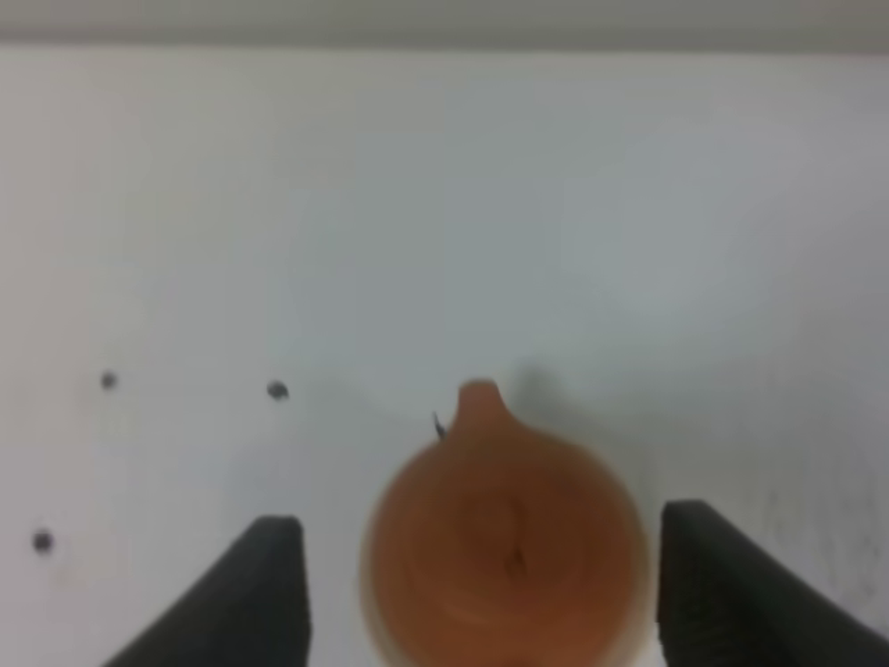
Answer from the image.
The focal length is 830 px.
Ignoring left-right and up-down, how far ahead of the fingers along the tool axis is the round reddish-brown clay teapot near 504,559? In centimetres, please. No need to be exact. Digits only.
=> 11
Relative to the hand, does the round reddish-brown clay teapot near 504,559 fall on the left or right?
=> right
